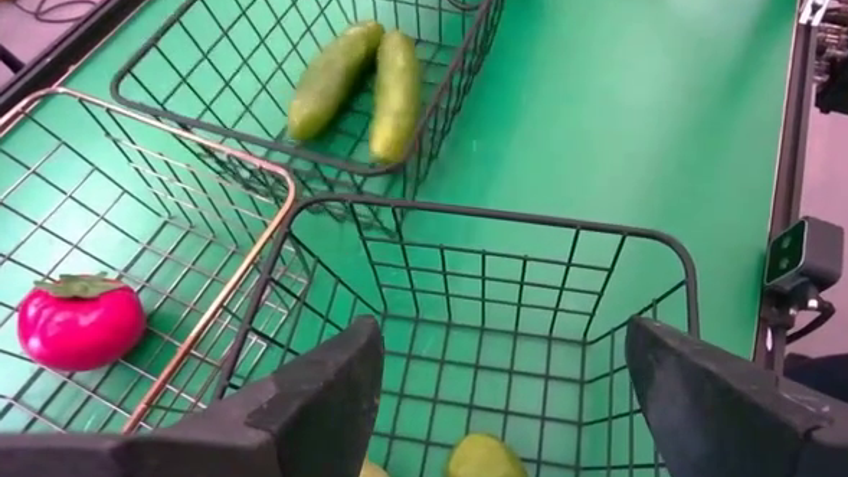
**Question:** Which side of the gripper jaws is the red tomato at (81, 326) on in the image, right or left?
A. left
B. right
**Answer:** A. left

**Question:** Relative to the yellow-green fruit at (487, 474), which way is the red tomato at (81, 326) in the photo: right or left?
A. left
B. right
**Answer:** A. left

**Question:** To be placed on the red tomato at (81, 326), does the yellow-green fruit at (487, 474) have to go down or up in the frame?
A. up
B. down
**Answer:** A. up

